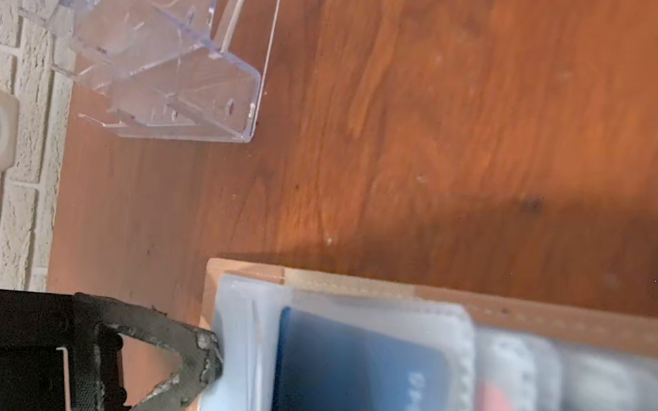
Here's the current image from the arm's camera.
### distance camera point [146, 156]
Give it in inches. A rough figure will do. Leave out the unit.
10

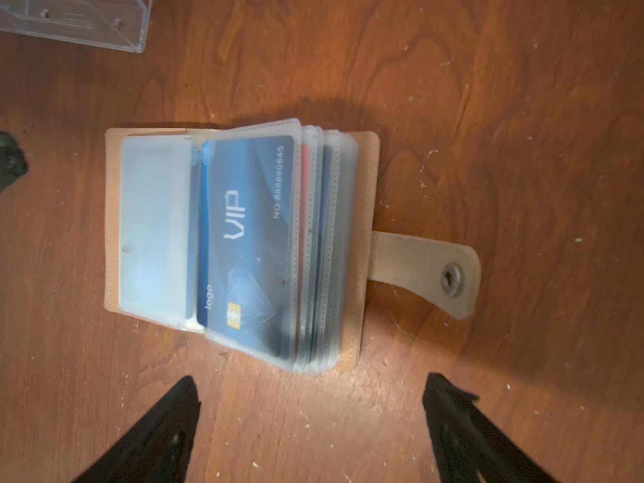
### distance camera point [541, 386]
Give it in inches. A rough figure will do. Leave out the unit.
5

